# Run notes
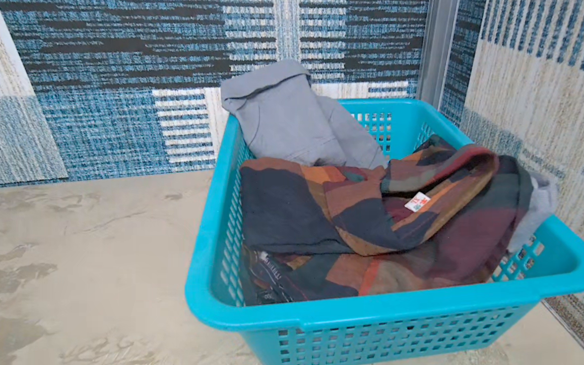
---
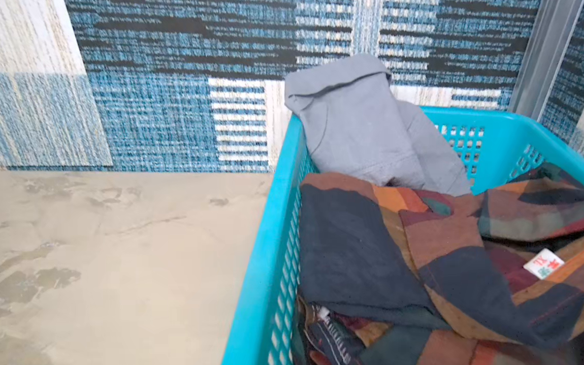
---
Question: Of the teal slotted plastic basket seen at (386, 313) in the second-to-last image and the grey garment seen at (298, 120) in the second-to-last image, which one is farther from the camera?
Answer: The grey garment

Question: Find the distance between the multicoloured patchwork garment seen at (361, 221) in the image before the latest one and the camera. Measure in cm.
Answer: 27.2 cm

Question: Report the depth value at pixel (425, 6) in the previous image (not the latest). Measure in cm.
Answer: 52.9 cm

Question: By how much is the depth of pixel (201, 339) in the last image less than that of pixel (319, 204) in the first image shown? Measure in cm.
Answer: 7.0 cm

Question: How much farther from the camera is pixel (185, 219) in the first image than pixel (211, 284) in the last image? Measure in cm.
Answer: 13.6 cm

